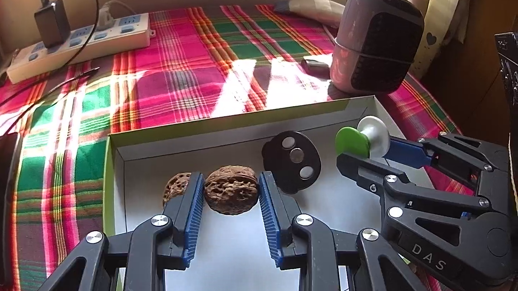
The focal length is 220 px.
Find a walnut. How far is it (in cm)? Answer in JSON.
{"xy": [231, 187], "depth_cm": 10.3}
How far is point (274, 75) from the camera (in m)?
0.25
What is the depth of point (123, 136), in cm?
14.1
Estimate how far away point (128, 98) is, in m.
0.21
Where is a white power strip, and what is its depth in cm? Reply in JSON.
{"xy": [130, 32], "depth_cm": 25.8}
